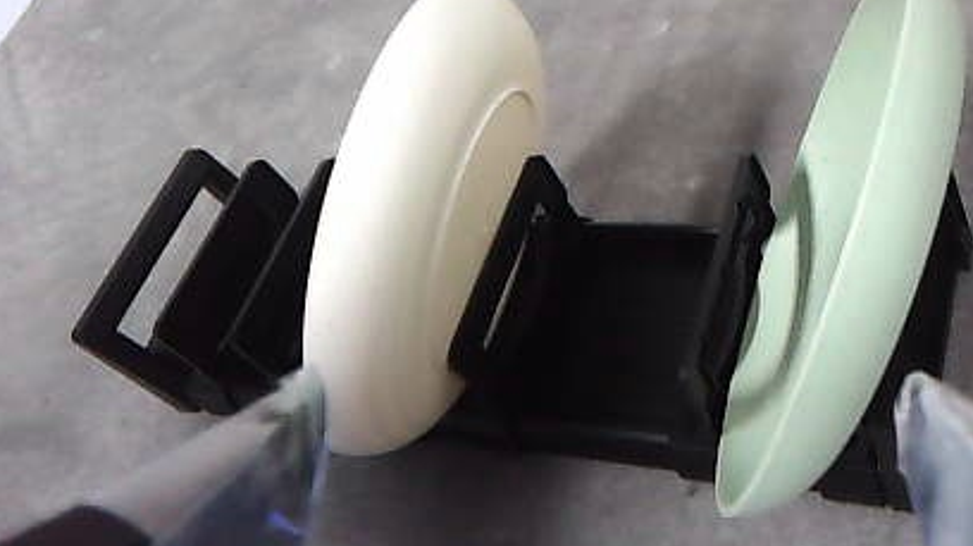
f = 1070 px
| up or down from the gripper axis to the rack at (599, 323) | down |
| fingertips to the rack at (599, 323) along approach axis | 326 millimeters |
